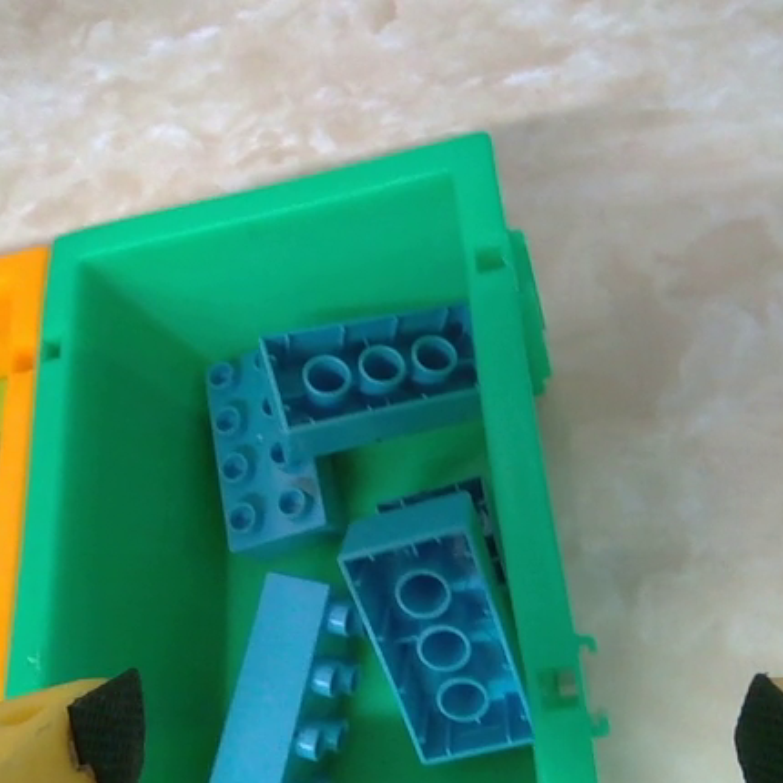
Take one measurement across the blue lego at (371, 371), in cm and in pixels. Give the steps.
Actual size ~ 3.4 cm
Opposite edges: (362, 321), (383, 437)
Size in pixels = sqrt((383 - 362)**2 + (437 - 321)**2) = 118 px
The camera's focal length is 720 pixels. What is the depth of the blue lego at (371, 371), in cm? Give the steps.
Depth = focal length * actual size / size in pixels = 720 * 3.4 / 118 = 20.7 cm
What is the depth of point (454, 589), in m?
0.168
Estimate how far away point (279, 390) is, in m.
0.194
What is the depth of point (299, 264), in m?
0.193
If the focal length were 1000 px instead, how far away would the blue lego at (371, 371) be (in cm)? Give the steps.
Depth = focal length * actual size / size in pixels = 1000 * 3.4 / 118 = 28.8 cm
